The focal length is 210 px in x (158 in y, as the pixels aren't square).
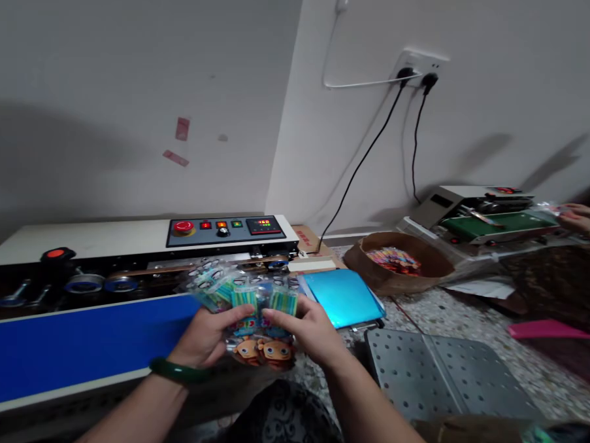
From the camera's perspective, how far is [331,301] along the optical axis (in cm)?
44.3

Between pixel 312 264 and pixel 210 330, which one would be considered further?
pixel 312 264

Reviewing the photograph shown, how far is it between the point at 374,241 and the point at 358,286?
740 mm

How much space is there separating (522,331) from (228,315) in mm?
1321

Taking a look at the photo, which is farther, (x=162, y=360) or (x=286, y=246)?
(x=286, y=246)

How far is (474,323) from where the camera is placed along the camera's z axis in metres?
1.007

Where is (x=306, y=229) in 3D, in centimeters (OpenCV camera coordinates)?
(4.9, 4.9, 97.0)

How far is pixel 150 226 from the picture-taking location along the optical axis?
0.418 meters

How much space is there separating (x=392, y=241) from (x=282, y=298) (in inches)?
41.60

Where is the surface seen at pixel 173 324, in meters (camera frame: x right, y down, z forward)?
(-0.206, 0.234, 0.327)

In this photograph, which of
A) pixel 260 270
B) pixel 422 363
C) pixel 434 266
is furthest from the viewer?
pixel 434 266

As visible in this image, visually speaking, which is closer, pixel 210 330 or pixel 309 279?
pixel 210 330

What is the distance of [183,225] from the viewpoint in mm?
412

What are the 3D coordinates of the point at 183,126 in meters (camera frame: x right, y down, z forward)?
(-0.207, -0.232, 0.364)

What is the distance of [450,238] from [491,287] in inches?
15.09

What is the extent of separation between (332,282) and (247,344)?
0.276 meters

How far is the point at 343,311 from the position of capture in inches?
16.79

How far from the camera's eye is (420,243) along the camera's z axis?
113.1 cm

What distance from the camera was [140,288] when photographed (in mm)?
375

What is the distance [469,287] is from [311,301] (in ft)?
4.099

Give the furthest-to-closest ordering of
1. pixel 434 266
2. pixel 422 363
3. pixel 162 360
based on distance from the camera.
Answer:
pixel 434 266, pixel 422 363, pixel 162 360

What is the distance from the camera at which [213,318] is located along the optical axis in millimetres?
244

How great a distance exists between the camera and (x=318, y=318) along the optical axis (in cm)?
26.2
